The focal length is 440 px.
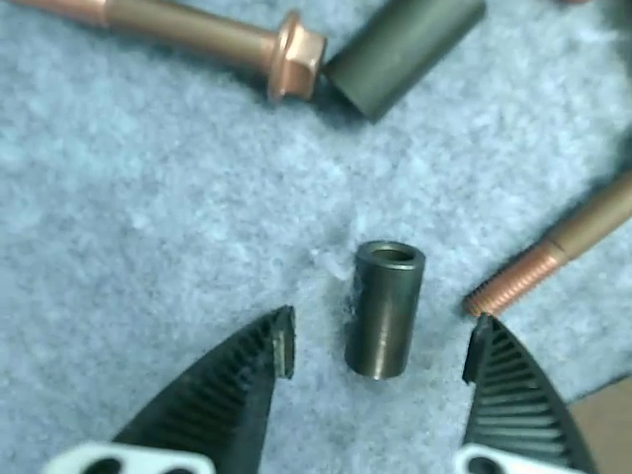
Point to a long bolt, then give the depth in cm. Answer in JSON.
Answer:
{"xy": [189, 30], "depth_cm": 9.7}

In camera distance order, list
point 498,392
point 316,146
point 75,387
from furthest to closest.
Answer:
point 75,387, point 316,146, point 498,392

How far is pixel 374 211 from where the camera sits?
119 mm

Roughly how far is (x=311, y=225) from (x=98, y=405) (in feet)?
0.286

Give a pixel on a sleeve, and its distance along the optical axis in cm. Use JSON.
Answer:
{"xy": [385, 309], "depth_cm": 11.2}

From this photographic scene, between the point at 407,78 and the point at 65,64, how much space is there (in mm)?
81

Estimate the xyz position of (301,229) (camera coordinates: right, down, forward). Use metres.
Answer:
(-0.007, -0.002, 0.120)

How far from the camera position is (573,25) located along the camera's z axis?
106mm

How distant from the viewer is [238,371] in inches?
3.88

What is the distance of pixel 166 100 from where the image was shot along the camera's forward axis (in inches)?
4.31

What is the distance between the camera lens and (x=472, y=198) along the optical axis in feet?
0.390

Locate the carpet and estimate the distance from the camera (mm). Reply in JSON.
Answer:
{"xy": [149, 227], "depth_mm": 119}

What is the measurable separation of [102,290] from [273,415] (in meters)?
0.063

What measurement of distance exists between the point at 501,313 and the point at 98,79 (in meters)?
0.124

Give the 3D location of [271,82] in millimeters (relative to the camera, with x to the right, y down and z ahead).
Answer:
(-12, -34, 97)

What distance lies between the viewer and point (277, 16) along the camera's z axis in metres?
0.104

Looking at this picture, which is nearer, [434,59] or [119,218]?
[434,59]

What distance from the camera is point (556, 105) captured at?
0.112 metres

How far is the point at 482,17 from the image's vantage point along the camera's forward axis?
3.78 inches
